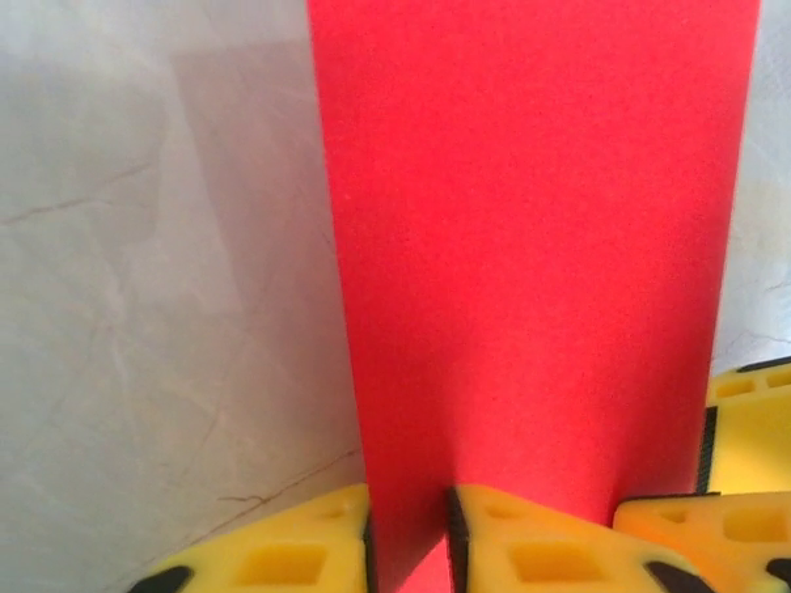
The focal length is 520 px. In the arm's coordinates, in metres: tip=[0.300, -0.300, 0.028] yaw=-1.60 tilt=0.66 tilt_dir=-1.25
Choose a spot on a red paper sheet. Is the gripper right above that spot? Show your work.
Red paper sheet: pixel (531, 153)
Spot straight below the gripper: (415, 510)
Offset right in the image ~ 0.024 m
Offset up in the image ~ 0.062 m
Image right, in the arm's axes = (cos(yaw), sin(yaw)) = (cos(-1.60), sin(-1.60)) = (-0.029, -1.000)
Image up, in the arm's axes = (-sin(yaw), cos(yaw)) = (1.000, -0.029)
Move = offset right * image right + offset up * image up = 0.024 * (-0.029, -1.000) + 0.062 * (1.000, -0.029) = (0.061, -0.026) m
New position = tip + move = (0.300, -0.300) + (0.061, -0.026) = (0.361, -0.326) m
Length of the move = sqrt(0.061**2 + (-0.026)**2) = 0.066 m
Lined up (within 0.02 m)? 0.066 >= 0.02, so no
